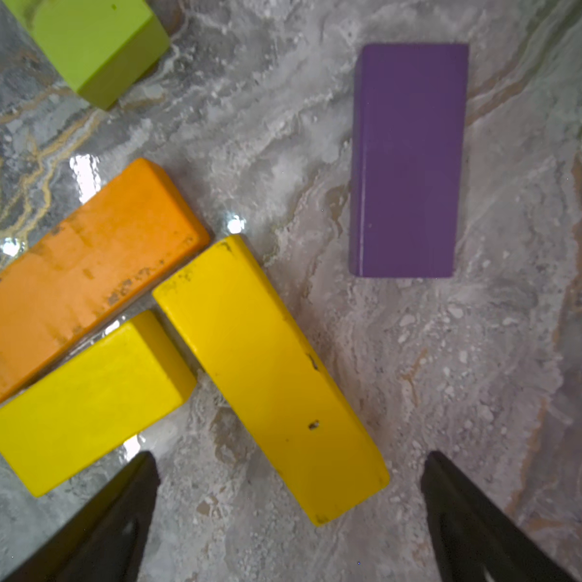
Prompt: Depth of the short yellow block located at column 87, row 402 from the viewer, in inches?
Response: 4.0

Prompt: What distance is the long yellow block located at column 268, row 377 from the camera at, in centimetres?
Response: 10.2

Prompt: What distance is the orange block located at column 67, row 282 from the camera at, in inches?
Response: 3.8

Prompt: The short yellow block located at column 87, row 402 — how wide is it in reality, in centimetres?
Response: 2.9

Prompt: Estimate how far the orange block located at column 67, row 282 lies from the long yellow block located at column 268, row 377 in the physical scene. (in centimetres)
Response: 6.6

